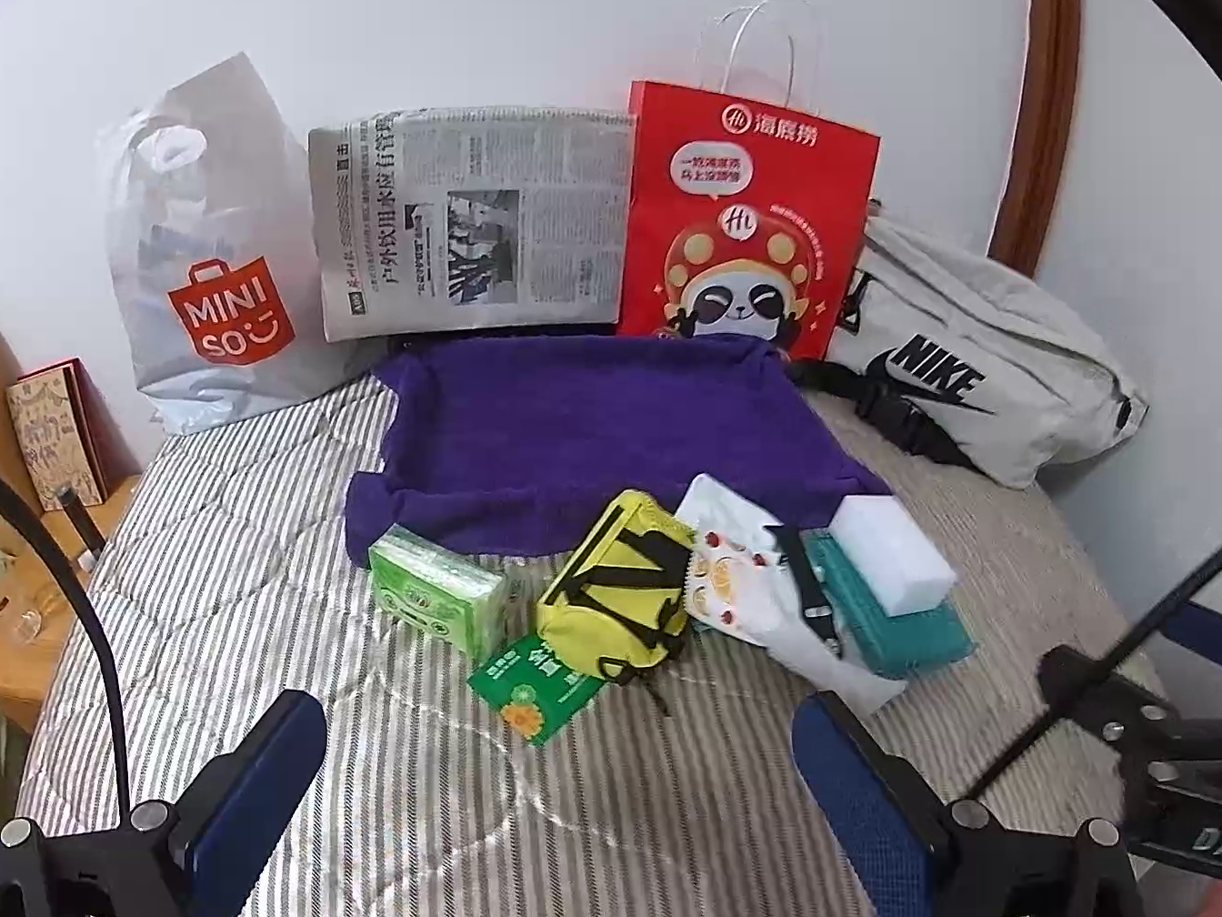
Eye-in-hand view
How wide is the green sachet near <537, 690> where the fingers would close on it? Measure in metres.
0.053 metres
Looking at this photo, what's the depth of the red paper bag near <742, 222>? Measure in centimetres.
42.6 centimetres
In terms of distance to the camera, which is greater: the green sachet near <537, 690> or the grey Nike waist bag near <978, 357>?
The grey Nike waist bag
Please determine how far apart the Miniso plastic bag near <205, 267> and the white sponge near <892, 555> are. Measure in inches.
19.6 inches
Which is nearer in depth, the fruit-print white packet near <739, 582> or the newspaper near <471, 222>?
The fruit-print white packet
